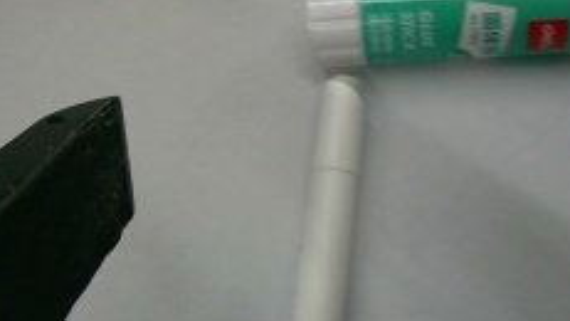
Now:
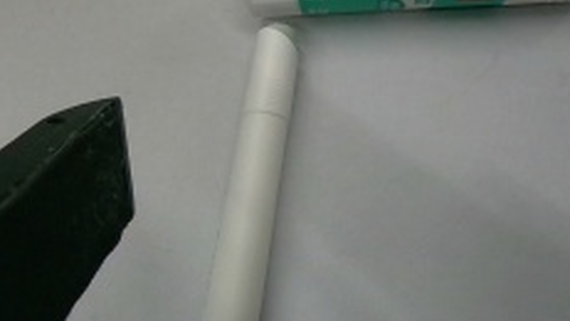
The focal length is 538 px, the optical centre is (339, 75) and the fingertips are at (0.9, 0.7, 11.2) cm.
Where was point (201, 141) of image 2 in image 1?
[270, 193]
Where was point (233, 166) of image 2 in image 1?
[306, 223]
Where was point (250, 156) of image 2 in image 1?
[324, 213]
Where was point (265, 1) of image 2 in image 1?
[331, 53]
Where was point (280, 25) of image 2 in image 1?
[345, 77]
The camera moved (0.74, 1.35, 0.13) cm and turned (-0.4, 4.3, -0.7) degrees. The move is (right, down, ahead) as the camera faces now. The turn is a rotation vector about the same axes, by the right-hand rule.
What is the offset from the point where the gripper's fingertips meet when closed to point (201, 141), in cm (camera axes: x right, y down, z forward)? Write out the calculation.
Match in image 1: (270, 193)
Lens distortion: small
Corrected for the turn = (270, 193) rotated by (0.4, -4.3, 0.7) degrees = (227, 189)
Parallax in y = 189 - 141 = 48 px
Pixels from centre = 189 - 75 = 114 px
Depth = (focal length * move down - pixels from centre * move ahead) / parallax = (538 * 1.35 - 114 * 0.13) / 48 = (726.3 - 14.82) / 48 = 711.48 / 48 = 14.8 cm
Right of the camera = (x - centre x) * depth / focal length = (201 - 339) * 14.8 / 538 = -3.8 cm
Down from the camera = (y - centre y) * depth / focal length = (141 - 75) * 14.8 / 538 = 1.8 cm
Offset = (right, down, depth) - fingertips = (-3.8, 1.8, 14.8) - (0.9, 0.7, 11.2) = (-4.7, 1.1, 3.6) cm
Would the fingertips close on that exact spot? no
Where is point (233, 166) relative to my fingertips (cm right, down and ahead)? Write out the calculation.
Match in image 1: (306, 223)
Lens distortion: small
Corrected for the turn = (306, 223) rotated by (0.4, -4.3, 0.7) degrees = (264, 219)
Parallax in y = 219 - 166 = 53 px
Pixels from centre = 219 - 75 = 144 px
Depth = (focal length * move down - pixels from centre * move ahead) / parallax = (538 * 1.35 - 144 * 0.13) / 53 = (726.3 - 18.72) / 53 = 707.58 / 53 = 13.4 cm
Right of the camera = (x - centre x) * depth / focal length = (233 - 339) * 13.4 / 538 = -2.6 cm
Down from the camera = (y - centre y) * depth / focal length = (166 - 75) * 13.4 / 538 = 2.3 cm
Offset = (right, down, depth) - fingertips = (-2.6, 2.3, 13.4) - (0.9, 0.7, 11.2) = (-3.5, 1.6, 2.2) cm
Would the fingertips close on that exact spot? no
